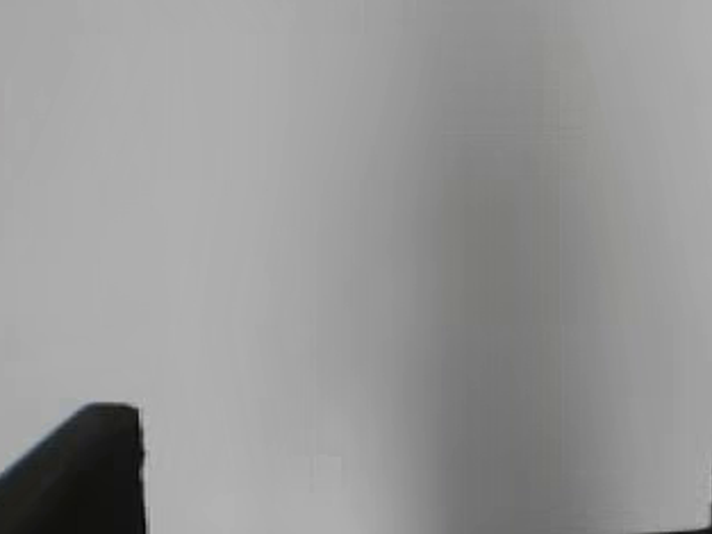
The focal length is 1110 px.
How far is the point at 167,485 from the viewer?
0.330 meters

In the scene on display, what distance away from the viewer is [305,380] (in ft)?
1.087

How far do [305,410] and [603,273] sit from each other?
97 mm

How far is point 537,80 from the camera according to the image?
337mm

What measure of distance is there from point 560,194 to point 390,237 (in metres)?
0.053

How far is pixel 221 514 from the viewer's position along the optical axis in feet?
1.079

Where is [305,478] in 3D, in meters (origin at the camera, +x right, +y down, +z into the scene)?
(-0.014, 0.062, 0.329)

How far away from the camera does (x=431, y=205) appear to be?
13.18 inches

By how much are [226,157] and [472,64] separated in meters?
0.080

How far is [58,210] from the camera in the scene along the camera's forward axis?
340mm

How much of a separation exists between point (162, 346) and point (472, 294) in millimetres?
92

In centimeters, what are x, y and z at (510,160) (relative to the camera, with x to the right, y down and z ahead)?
(4.7, -3.2, 33.5)

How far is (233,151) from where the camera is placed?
13.37 inches

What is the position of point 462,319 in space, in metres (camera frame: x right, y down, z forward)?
(0.032, 0.016, 0.331)

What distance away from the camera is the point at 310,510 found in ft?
1.075

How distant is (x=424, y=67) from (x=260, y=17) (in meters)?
0.052

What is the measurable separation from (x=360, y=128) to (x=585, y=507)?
0.131m

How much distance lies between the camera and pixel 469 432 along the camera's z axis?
1.074 ft
